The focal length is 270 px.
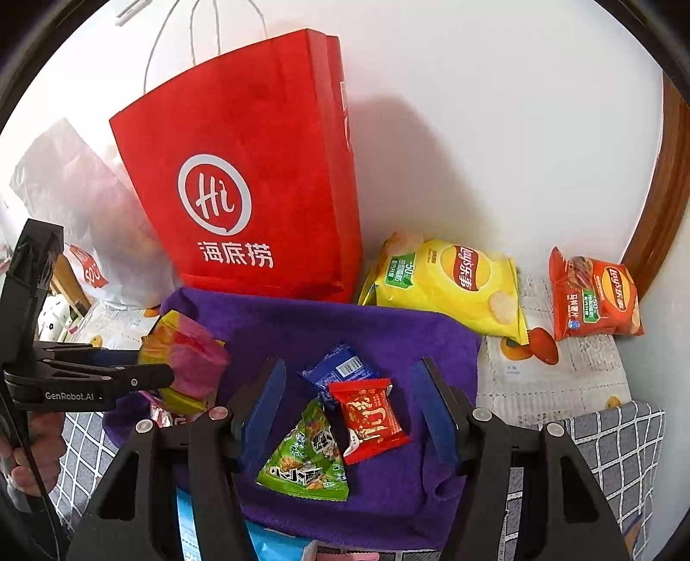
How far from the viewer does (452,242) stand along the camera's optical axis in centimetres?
32.7

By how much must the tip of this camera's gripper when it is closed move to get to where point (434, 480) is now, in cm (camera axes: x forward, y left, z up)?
(1.7, -5.8, -9.5)

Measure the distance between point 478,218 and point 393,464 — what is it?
0.288 m

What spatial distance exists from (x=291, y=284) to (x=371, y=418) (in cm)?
14.6

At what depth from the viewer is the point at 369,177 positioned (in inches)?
11.41

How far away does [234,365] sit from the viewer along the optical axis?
0.252 metres

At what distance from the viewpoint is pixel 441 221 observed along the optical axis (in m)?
0.311

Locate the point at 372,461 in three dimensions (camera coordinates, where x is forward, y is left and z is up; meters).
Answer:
(0.180, -0.018, -0.133)

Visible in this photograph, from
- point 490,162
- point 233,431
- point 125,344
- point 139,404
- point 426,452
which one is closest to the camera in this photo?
point 233,431

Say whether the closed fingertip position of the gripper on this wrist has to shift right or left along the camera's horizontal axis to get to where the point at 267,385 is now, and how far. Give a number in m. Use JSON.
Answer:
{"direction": "left", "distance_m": 0.032}

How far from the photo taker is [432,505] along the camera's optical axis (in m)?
0.138

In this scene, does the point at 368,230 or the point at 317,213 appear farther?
the point at 368,230

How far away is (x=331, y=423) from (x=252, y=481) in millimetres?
87

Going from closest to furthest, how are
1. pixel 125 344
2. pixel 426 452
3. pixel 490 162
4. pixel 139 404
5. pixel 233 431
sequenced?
pixel 233 431, pixel 426 452, pixel 139 404, pixel 490 162, pixel 125 344

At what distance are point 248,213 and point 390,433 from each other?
212 mm

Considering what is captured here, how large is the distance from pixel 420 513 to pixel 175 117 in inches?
14.02

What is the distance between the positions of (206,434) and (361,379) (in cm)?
17.5

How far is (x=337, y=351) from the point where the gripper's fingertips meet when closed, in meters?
0.120

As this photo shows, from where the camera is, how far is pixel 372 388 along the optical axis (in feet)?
0.700

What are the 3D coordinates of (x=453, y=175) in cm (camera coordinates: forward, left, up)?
(26.9, -11.9, 13.6)

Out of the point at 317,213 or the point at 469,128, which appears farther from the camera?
the point at 469,128

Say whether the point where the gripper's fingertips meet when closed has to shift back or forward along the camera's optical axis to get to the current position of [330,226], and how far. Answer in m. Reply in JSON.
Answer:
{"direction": "forward", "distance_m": 0.071}

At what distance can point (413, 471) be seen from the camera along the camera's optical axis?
0.551 ft

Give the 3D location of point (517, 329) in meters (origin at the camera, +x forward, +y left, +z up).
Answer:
(0.239, -0.177, -0.038)

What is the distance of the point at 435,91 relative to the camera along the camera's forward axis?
0.206 metres

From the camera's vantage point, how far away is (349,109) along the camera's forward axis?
237mm

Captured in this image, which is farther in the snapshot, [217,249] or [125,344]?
[125,344]
